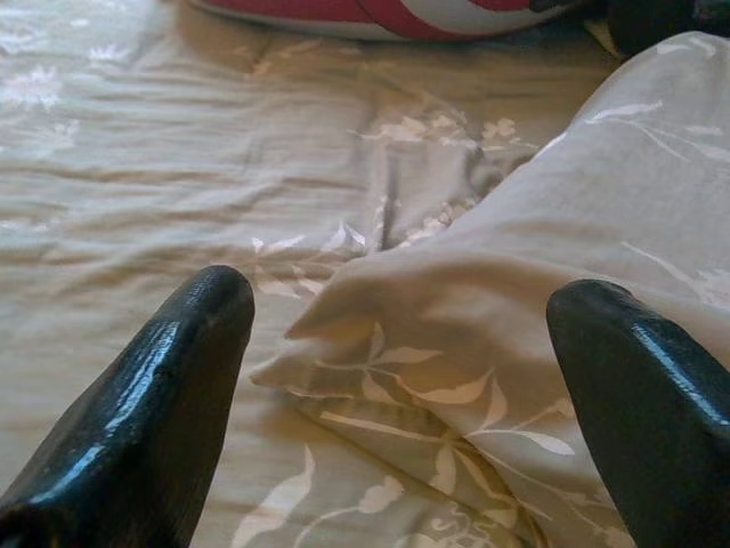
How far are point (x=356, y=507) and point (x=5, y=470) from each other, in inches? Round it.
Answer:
Approximately 8 in.
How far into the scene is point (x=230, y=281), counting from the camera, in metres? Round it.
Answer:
Roughly 0.09 m from the viewpoint.
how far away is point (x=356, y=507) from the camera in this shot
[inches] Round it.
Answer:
Roughly 11 in from the viewpoint.
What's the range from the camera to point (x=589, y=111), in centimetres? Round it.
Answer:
It's roughly 47 cm from the lens.
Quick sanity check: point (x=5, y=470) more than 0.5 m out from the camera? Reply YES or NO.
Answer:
NO.
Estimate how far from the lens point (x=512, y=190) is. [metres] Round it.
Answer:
Close to 0.35 m.
